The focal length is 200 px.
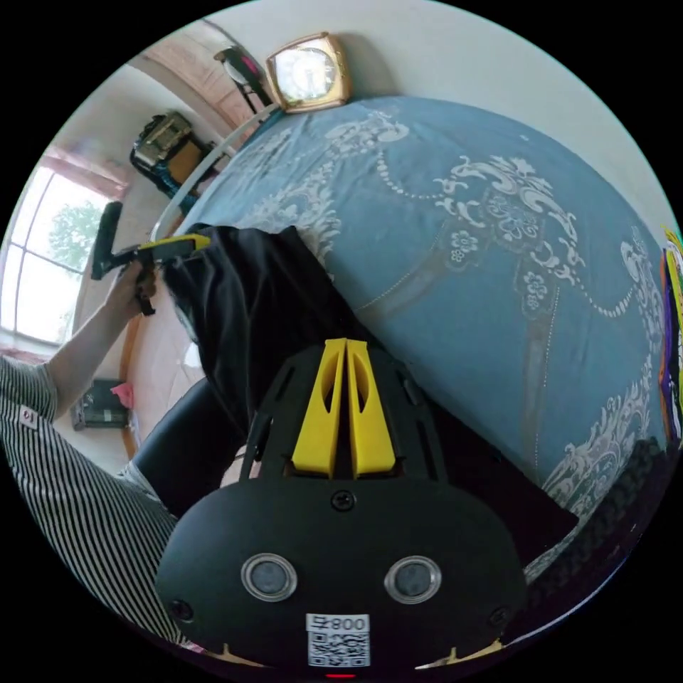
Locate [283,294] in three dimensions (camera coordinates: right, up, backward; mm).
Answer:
(-107, 90, -329)

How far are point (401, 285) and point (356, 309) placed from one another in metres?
0.080

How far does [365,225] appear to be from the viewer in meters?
0.335

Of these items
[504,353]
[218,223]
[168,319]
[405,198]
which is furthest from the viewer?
[168,319]

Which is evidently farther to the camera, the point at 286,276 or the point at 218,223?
the point at 218,223

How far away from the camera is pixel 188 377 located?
1551mm

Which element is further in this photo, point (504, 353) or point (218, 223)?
point (218, 223)

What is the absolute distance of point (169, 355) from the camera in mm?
1777

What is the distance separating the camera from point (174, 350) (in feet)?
5.698

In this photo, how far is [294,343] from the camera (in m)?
0.319

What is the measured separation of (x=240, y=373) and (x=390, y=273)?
32.3 cm

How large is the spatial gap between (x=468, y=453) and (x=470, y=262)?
0.917ft

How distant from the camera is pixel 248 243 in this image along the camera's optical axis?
37.7cm

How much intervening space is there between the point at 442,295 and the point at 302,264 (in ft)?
0.794

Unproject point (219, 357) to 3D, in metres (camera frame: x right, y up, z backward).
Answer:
(-0.264, -0.021, -0.372)

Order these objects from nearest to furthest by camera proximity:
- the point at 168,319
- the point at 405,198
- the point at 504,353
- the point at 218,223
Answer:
the point at 504,353, the point at 405,198, the point at 218,223, the point at 168,319

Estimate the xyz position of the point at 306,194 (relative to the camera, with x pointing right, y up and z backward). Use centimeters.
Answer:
(-9.7, 37.9, -40.8)

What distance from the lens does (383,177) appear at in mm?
340

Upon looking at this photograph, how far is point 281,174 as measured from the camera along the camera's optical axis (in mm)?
467

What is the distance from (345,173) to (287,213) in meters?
0.175

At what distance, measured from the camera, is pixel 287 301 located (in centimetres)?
32.6

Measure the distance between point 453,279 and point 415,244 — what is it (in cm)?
8.8

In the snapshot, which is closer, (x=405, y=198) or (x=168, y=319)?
(x=405, y=198)
